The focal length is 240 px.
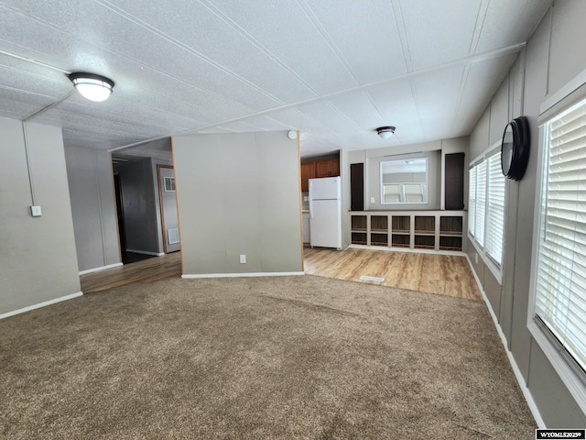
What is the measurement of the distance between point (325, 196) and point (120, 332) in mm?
4322

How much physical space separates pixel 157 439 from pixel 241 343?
907 millimetres

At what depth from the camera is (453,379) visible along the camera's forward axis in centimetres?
165

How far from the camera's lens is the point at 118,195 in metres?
6.68

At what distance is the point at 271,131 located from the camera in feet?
12.7

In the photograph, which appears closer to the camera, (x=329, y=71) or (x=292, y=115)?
(x=329, y=71)

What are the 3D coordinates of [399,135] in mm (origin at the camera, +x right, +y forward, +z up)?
(1971, 4492, 1565)

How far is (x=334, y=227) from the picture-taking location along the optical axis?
561 cm

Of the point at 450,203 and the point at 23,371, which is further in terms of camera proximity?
the point at 450,203

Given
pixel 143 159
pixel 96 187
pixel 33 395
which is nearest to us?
pixel 33 395

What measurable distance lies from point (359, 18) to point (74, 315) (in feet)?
13.2

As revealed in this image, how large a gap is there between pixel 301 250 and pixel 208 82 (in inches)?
107

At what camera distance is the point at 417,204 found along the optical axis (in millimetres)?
5520

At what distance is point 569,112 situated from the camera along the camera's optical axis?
1170 mm

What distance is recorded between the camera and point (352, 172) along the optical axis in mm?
6047

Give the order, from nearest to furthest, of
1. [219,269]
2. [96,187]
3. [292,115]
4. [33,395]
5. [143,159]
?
1. [33,395]
2. [292,115]
3. [219,269]
4. [96,187]
5. [143,159]

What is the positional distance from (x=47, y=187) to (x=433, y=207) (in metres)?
6.73

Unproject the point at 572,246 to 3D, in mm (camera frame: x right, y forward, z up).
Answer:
(1284, 1116, -120)

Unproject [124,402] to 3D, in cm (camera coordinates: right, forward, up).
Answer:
(-108, 156, -117)

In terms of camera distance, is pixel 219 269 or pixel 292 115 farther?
pixel 219 269

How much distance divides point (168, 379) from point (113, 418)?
0.34m

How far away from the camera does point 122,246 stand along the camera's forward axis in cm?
684

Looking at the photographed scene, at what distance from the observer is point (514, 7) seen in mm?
1404
